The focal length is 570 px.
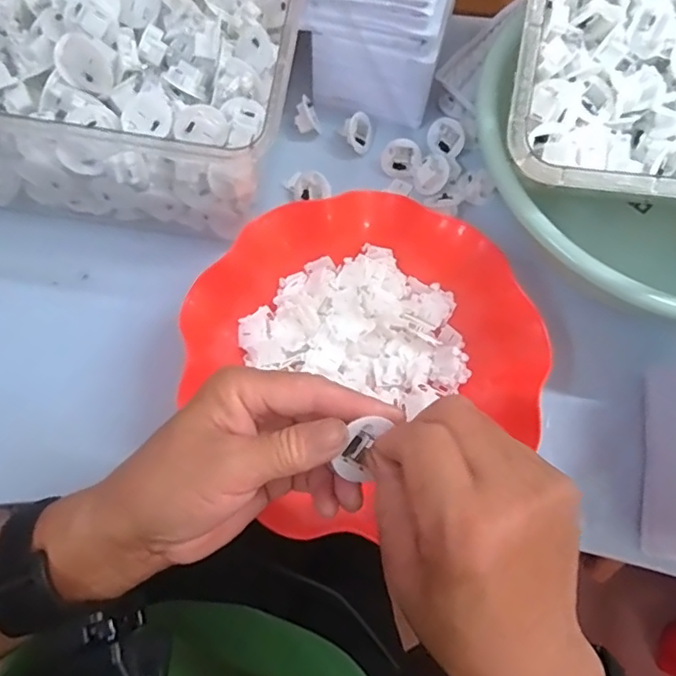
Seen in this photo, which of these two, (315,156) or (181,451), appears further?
(315,156)

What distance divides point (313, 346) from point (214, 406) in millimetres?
150

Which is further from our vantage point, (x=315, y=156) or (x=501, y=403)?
(x=315, y=156)

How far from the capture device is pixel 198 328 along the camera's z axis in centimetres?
38.1

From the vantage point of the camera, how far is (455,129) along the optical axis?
18.56 inches

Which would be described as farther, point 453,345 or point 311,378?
point 453,345

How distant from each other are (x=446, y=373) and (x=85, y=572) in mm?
256

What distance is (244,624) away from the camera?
1.375 ft

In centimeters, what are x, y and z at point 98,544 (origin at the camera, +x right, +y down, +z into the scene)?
(-10.3, 8.9, 24.5)

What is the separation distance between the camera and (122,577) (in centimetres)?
25.8

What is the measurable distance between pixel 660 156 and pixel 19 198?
438 mm

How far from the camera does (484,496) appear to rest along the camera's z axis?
0.199 meters

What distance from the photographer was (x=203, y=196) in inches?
15.32

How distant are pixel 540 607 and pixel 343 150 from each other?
0.390 metres

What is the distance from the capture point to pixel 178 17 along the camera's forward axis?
0.372 metres

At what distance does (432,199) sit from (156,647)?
363 millimetres

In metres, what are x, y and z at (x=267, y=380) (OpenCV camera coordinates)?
(-0.032, 0.020, 0.260)

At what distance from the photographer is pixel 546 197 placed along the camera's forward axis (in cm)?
45.3

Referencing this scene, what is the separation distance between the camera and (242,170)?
14.02 inches

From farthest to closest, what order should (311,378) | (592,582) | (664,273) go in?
(592,582) > (664,273) > (311,378)

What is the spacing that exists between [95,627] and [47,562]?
0.041m

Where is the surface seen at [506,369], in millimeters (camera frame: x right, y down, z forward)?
(112, 21, 376)

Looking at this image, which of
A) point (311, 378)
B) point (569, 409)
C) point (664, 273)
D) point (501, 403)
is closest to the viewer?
point (311, 378)
